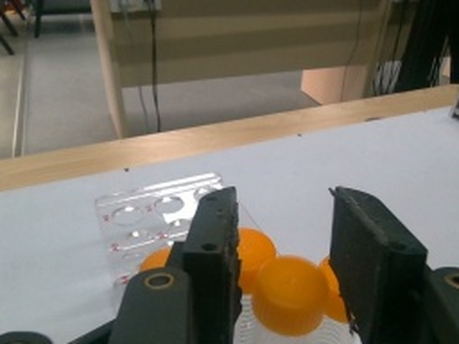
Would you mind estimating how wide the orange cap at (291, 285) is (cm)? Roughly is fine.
2 cm
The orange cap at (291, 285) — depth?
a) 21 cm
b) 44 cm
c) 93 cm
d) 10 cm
d)
